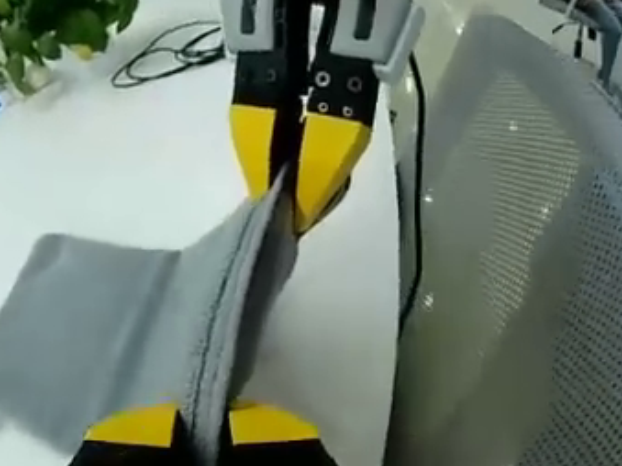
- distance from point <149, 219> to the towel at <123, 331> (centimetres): 12.6
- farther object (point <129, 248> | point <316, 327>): point <129, 248>
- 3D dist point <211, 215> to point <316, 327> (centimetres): 15.2
